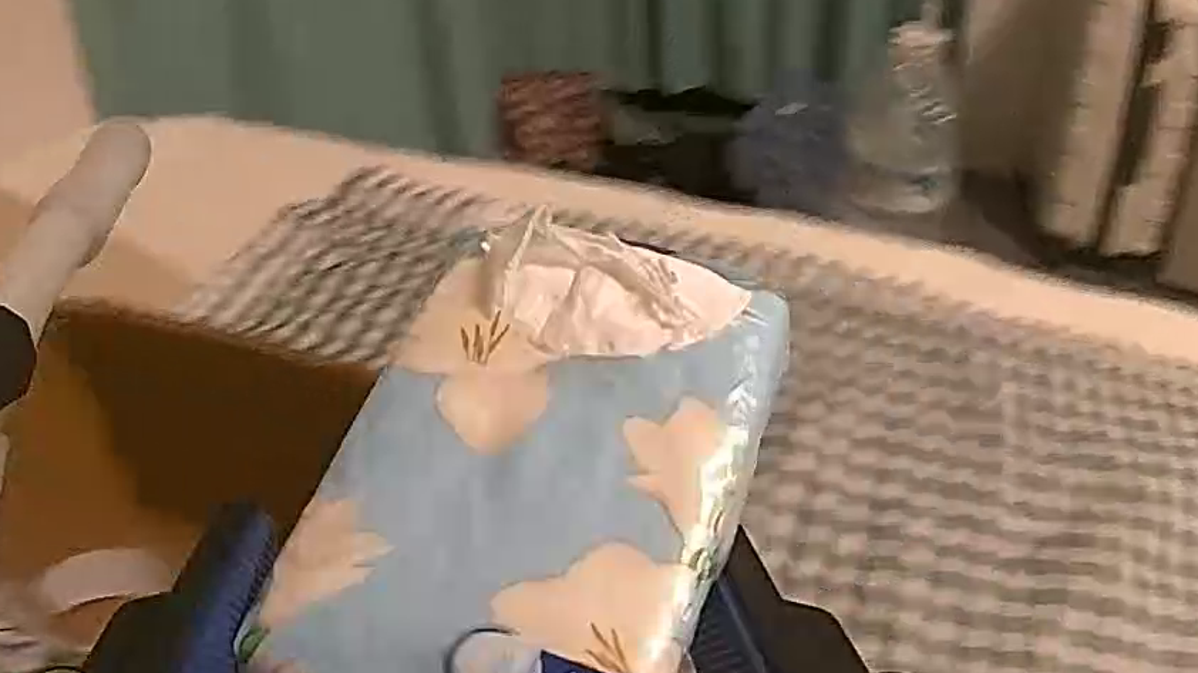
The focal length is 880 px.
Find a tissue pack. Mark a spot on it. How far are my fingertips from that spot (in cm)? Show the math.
Where the fingertips would meet: at (486, 535), depth ≈ 12.9 cm
Tissue pack: at (551, 480), depth ≈ 9.6 cm
Forward = object depth − fingertip depth = 9.6 − 12.9 = -3.3 cm
Right of the fingertips ≈ 0.7 cm
Down from the fingertips ≈ -1.6 cm
Distance = √(forward² + right² + down²) = √((-3.3)² + 0.7² + (-1.6)²) = 3.7 cm
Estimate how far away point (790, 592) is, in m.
0.385
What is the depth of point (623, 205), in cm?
64.8
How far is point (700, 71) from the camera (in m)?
2.243
